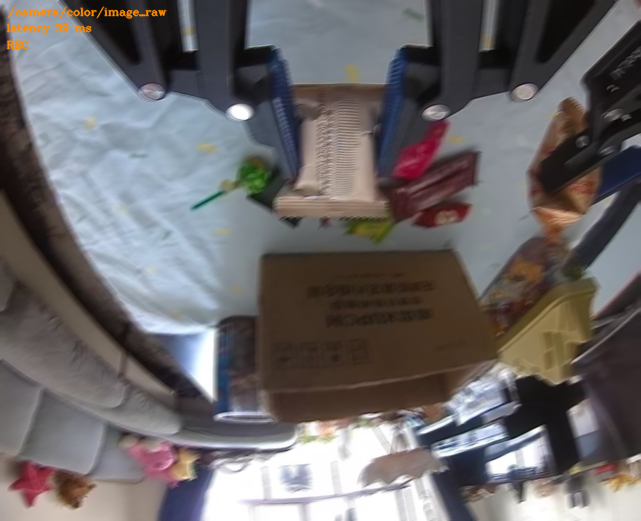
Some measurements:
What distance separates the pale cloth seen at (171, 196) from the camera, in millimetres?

247

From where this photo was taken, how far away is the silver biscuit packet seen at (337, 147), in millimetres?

102

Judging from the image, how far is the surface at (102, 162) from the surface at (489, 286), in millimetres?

531

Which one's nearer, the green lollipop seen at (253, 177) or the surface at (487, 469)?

green lollipop seen at (253, 177)

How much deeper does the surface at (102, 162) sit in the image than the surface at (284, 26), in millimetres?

54

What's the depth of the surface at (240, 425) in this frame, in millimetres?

1634

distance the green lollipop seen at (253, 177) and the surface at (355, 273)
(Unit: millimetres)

147

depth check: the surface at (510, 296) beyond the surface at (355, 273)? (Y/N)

Y

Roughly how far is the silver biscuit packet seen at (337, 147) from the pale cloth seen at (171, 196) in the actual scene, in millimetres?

204

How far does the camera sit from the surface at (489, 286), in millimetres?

430

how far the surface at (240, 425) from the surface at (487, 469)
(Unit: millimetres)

1918

